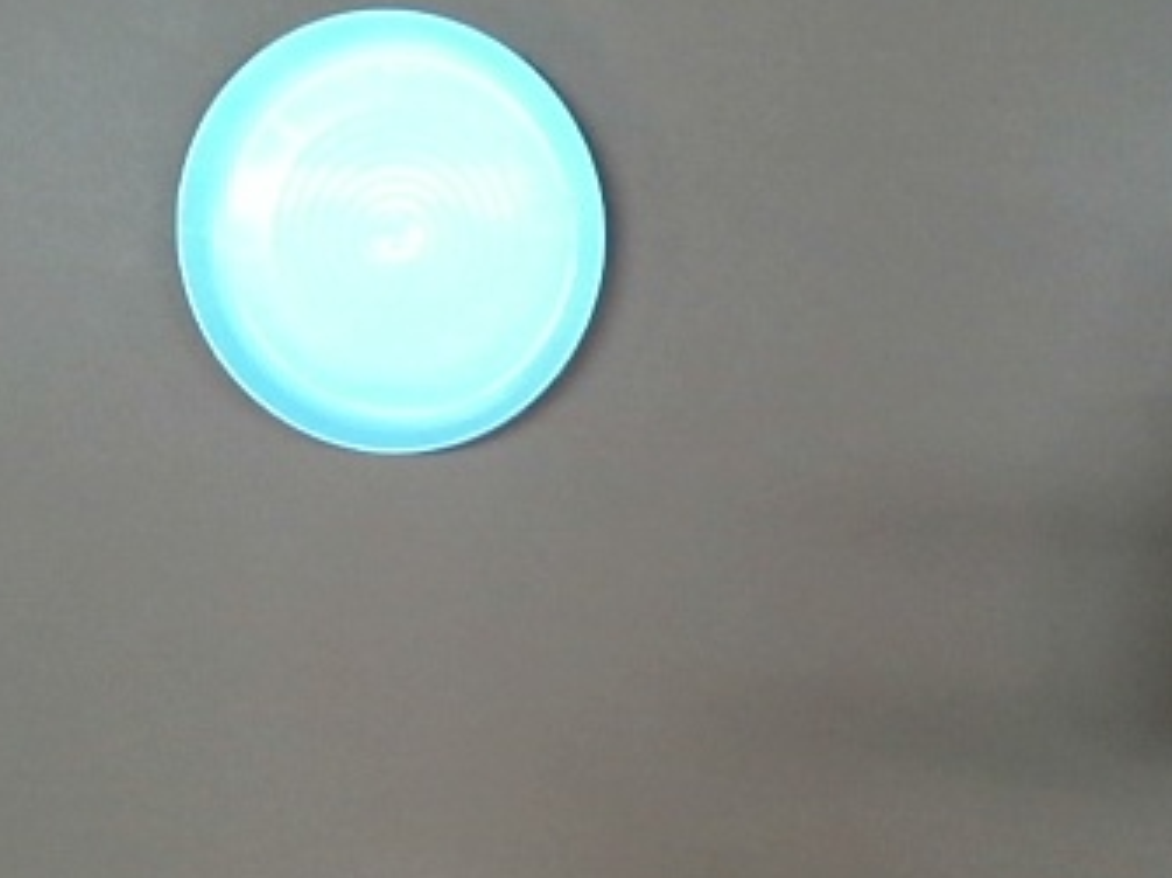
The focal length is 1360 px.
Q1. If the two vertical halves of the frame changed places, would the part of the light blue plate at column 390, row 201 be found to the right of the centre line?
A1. yes

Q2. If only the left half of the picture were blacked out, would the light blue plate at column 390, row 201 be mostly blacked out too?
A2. yes

